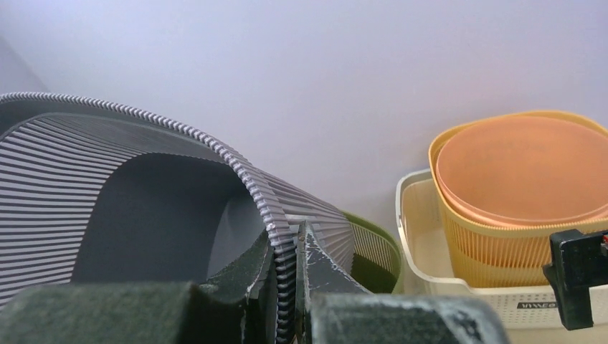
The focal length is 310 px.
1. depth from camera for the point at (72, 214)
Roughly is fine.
The point at (72, 214) sits about 21 cm away.
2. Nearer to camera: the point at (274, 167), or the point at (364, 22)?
The point at (364, 22) is closer to the camera.
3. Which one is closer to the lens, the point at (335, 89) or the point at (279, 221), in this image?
That would be the point at (279, 221).
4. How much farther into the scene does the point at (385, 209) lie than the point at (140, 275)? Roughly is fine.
That's about 53 cm.
